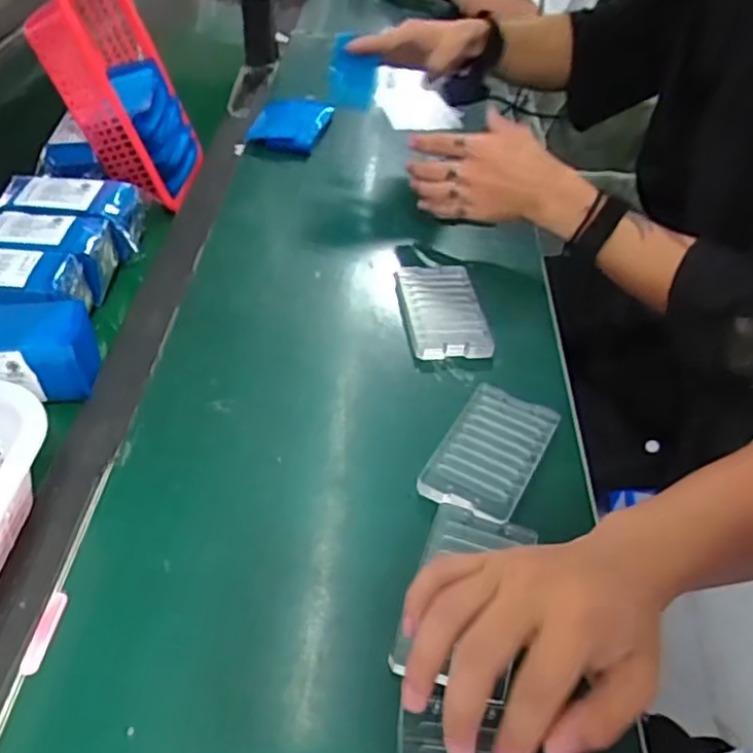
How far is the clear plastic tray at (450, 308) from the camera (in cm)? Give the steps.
Opposite edges: (396, 271), (492, 357)
Actual span ≈ 11.9 cm
Span in the image = √((492 − 396)² + (357 − 271)²) = 129 px
Focal length ≈ 650 px
Depth = focal length × actual span ÷ span in the image = 650 × 11.9 ÷ 129 = 60.0 cm
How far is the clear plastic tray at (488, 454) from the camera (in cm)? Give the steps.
Opposite edges: (516, 397), (459, 507)
Actual span ≈ 9.3 cm
Span in the image = √((516 − 459)² + (507 − 397)²) = 124 px
Depth = focal length × actual span ÷ span in the image = 650 × 9.3 ÷ 124 = 48.8 cm
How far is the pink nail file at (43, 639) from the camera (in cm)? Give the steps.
Opposite edges: (63, 592), (24, 677)
Actual span ≈ 5.6 cm
Span in the image = √((63 − 24)² + (677 − 592)²) = 94 px
Depth = focal length × actual span ÷ span in the image = 650 × 5.6 ÷ 94 = 38.7 cm
